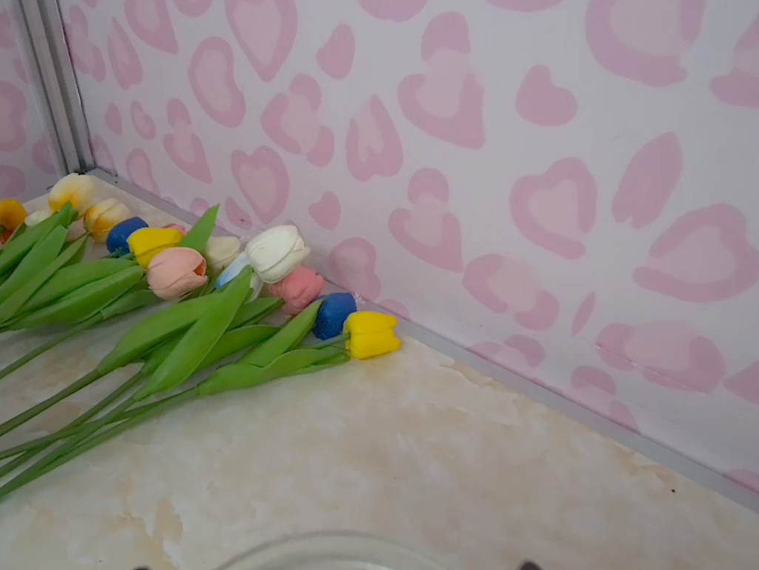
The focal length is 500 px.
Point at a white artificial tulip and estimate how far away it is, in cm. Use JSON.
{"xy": [279, 251], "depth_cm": 36.9}
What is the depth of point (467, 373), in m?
0.390
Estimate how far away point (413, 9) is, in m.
0.330
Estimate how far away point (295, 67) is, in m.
0.401
